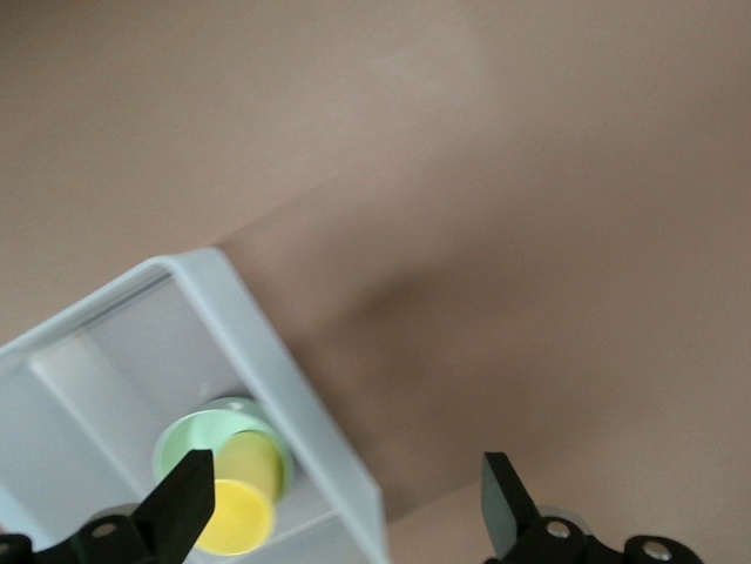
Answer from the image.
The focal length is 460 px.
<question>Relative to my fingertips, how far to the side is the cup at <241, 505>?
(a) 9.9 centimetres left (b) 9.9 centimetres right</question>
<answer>(a)</answer>
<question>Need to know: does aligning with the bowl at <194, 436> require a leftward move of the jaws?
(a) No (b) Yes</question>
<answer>(b)</answer>
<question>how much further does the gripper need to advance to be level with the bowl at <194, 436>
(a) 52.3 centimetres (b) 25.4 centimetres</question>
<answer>(b)</answer>
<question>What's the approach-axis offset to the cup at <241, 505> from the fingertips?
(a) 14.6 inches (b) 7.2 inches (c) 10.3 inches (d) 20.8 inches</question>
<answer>(b)</answer>
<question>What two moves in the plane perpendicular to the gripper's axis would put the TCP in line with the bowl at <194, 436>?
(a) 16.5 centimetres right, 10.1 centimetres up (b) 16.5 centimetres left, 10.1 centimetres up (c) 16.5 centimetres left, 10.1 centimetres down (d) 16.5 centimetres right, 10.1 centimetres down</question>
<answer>(c)</answer>
